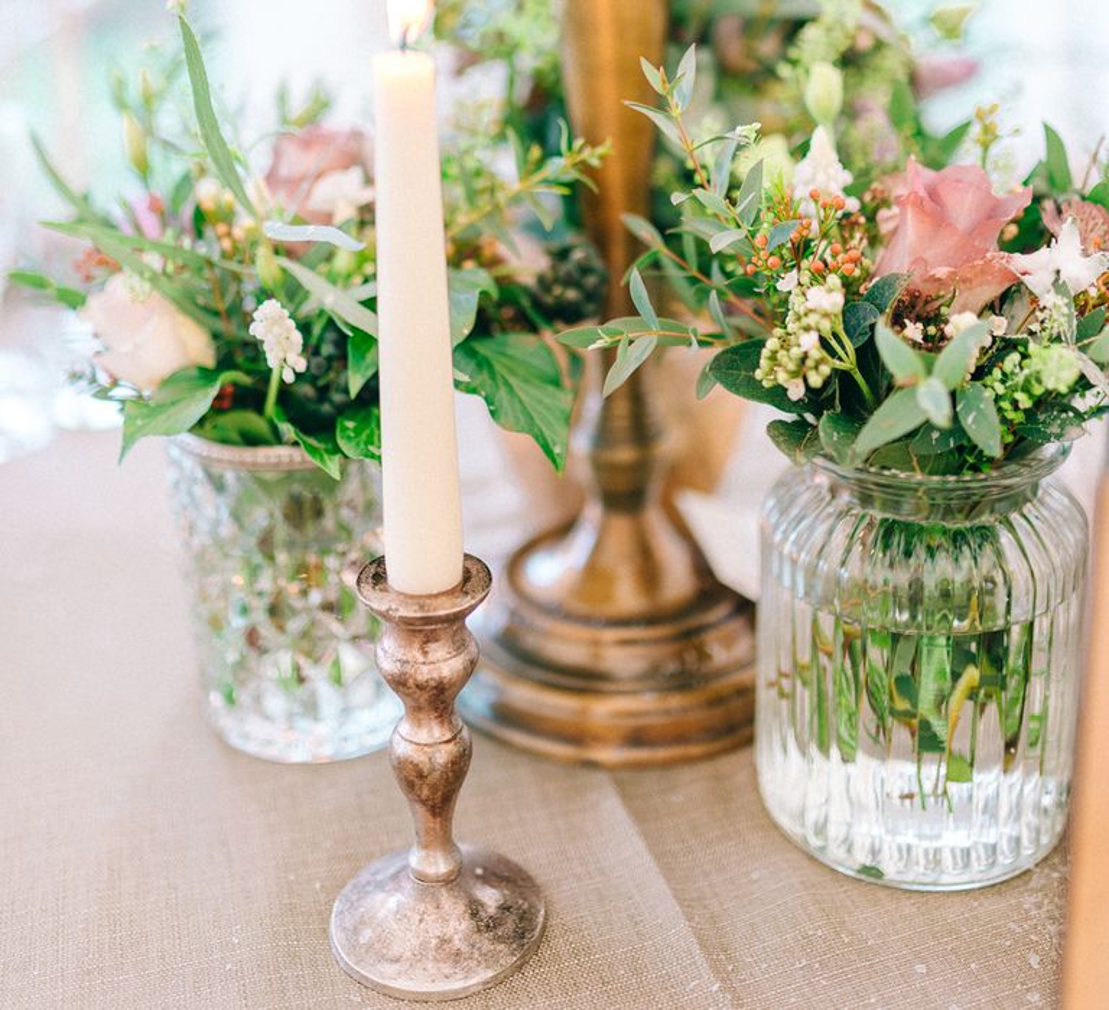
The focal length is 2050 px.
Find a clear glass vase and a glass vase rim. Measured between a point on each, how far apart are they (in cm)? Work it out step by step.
Clear glass vase: pixel (922, 668), depth ≈ 68.0 cm
Glass vase rim: pixel (955, 482), depth ≈ 65.1 cm
Gap across the image ≈ 6.2 cm
Depth gap = 68.0 - 65.1 = 2.9 cm
Distance = sqrt(gap across the image^2 + depth gap^2) = sqrt(6.2^2 + 2.9^2) = 6.8 cm
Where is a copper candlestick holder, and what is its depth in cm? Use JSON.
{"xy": [435, 880], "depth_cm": 68.1}
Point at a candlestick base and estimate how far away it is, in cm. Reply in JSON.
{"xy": [436, 927], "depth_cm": 67.6}
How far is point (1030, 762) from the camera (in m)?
0.706
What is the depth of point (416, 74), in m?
0.583
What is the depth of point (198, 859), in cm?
72.9
